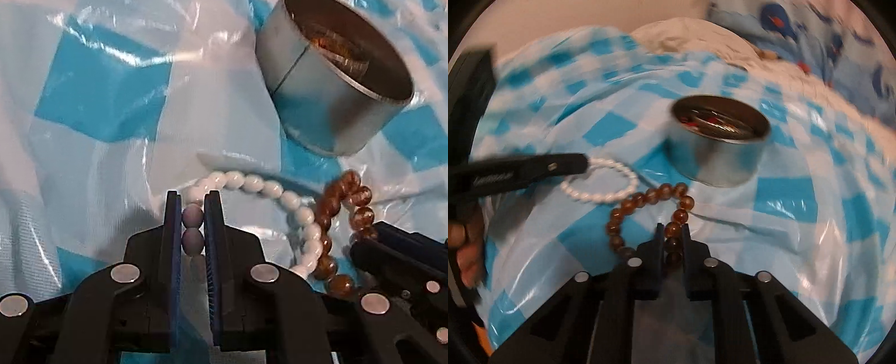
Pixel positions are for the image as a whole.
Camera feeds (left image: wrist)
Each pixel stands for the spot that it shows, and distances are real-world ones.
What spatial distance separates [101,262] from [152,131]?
0.060 m

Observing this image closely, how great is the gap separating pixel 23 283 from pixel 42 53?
0.099 meters

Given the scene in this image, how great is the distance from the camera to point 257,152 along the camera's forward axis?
160 millimetres

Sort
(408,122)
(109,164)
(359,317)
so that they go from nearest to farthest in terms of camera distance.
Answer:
(359,317) → (109,164) → (408,122)

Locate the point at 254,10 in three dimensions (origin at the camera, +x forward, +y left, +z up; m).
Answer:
(0.230, -0.023, 0.118)

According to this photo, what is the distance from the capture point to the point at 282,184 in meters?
0.167

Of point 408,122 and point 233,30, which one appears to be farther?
point 408,122

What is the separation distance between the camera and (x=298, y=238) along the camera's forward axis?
15.9cm

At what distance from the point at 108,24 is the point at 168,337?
0.142 m

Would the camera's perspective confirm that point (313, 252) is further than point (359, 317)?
Yes

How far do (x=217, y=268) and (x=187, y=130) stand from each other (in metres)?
0.079

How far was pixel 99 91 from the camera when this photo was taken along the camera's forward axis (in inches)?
5.74

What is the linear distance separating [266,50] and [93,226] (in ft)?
0.414

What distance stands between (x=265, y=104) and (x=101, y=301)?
0.130 metres

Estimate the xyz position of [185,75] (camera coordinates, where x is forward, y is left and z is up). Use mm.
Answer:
(170, 19, 52)

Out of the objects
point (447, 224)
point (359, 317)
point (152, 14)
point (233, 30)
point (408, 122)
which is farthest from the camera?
point (408, 122)

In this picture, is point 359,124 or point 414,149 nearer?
point 359,124

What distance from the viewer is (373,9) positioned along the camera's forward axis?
37.4cm

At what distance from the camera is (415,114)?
0.242 metres

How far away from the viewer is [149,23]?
0.166m

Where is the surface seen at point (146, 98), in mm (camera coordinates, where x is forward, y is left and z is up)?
(156, 34, 37)

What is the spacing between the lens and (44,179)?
4.68 inches

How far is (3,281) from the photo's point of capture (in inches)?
3.47
